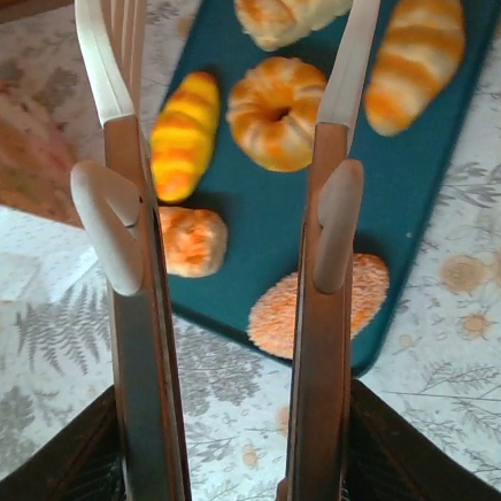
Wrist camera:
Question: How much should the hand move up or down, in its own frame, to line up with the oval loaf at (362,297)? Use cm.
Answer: down: 9.8 centimetres

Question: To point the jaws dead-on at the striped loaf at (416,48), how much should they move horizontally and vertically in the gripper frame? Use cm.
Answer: right: 13.8 centimetres, up: 5.9 centimetres

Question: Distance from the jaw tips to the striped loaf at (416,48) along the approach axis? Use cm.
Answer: approximately 29.0 centimetres

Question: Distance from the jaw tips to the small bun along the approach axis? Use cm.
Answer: approximately 26.3 centimetres

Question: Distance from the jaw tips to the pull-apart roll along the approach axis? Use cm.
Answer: approximately 35.2 centimetres

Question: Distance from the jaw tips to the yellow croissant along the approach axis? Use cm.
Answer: approximately 33.1 centimetres

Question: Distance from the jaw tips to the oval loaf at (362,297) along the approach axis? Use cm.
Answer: approximately 19.7 centimetres

